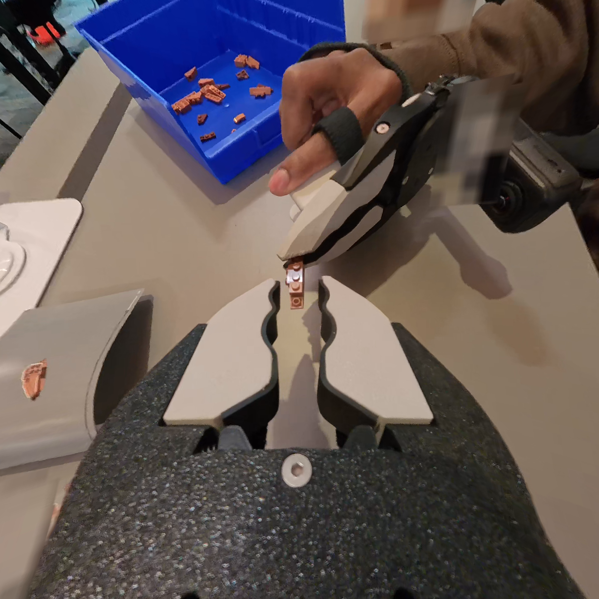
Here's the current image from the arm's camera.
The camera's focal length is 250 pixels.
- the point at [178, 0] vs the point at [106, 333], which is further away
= point at [178, 0]
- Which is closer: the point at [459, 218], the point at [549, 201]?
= point at [549, 201]
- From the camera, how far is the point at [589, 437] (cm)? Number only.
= 17.0
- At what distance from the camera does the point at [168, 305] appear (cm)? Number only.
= 26.3
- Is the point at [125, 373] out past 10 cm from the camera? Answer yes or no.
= yes
